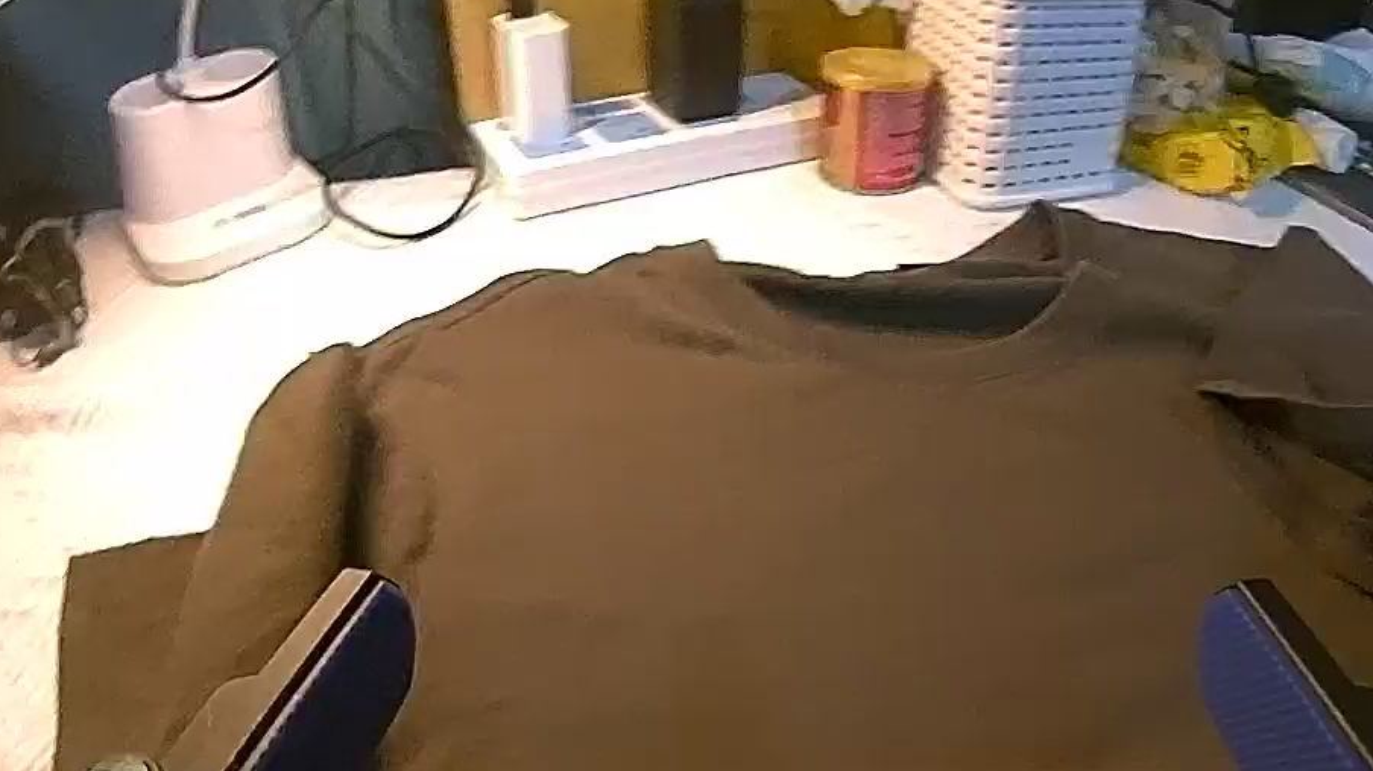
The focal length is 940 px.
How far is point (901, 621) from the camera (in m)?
0.244
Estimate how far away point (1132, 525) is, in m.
0.277
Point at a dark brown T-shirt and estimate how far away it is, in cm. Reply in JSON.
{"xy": [816, 653], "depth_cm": 23.3}
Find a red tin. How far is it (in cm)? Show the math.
Position in the image: (881, 97)
Opposite edges: (877, 47), (877, 193)
Apparent size = 193 − 47 = 146 px
True size ≈ 7.4 cm
Depth = focal length × true size / apparent size = 940 × 7.4 / 146 = 47.6 cm
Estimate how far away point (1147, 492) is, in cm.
28.9
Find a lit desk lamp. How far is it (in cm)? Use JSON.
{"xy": [214, 135], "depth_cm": 36.9}
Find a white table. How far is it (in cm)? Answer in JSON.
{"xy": [55, 468], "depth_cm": 24.7}
